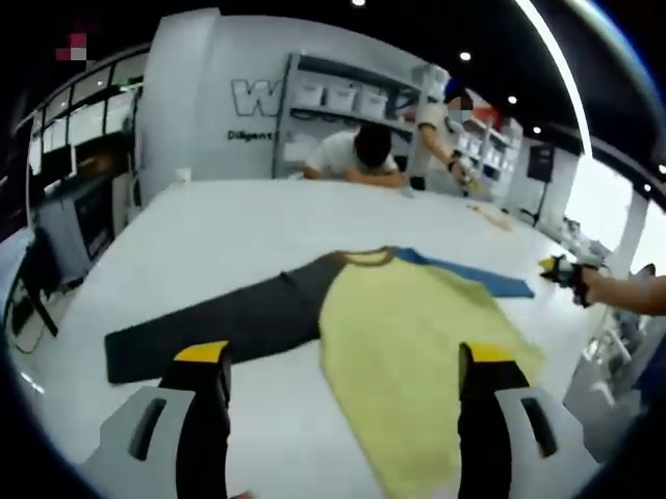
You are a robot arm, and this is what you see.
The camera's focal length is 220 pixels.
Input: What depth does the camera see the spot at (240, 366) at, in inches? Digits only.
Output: 4.9
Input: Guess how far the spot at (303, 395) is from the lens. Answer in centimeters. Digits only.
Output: 11.3
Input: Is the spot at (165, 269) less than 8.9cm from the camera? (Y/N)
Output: N
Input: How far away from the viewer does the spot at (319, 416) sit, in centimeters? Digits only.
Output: 10.3
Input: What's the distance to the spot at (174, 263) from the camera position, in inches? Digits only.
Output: 7.8
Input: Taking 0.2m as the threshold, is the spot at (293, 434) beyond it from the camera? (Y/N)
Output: N
